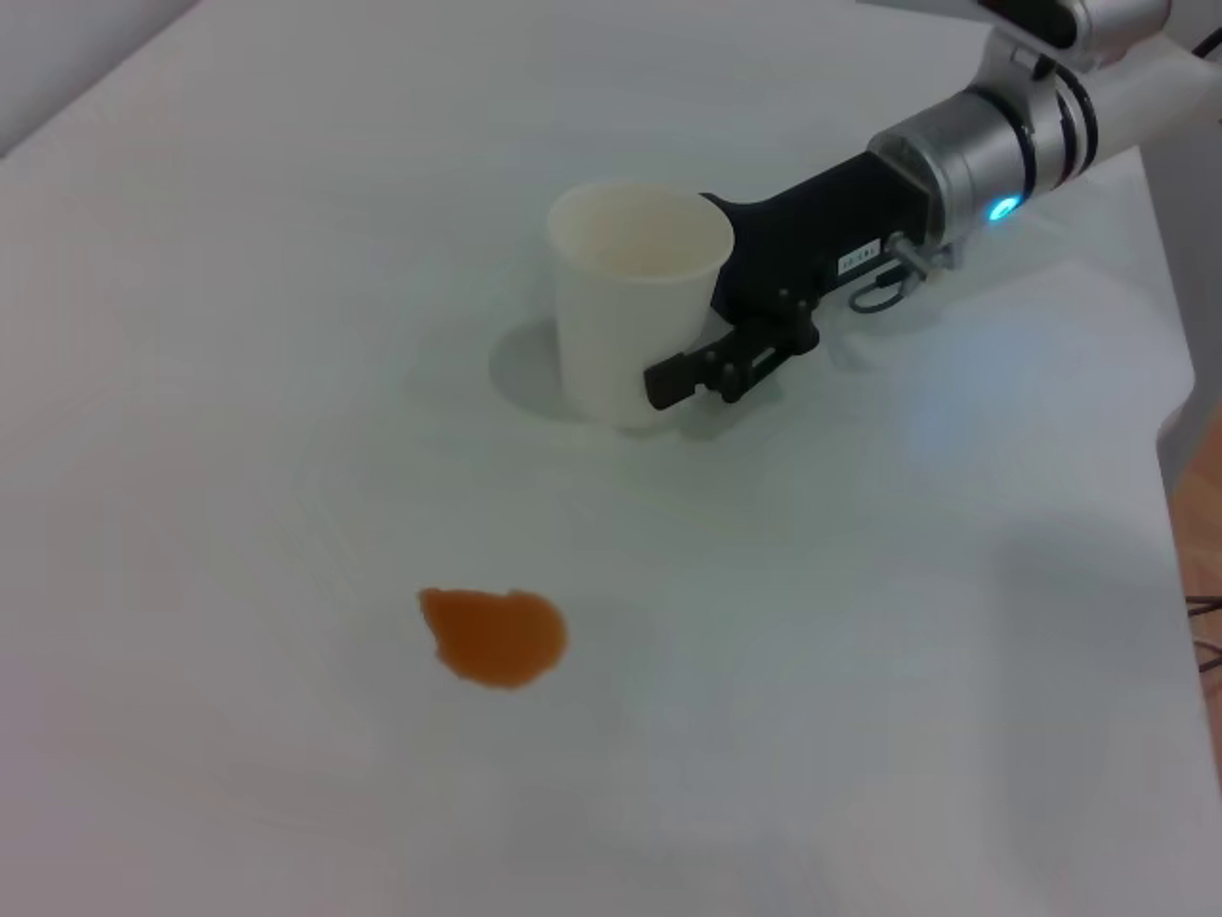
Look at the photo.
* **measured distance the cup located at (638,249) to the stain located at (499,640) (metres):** 0.171
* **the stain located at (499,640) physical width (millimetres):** 44
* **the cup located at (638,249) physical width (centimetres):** 6.0
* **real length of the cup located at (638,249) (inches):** 3.8
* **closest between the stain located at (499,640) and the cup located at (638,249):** stain
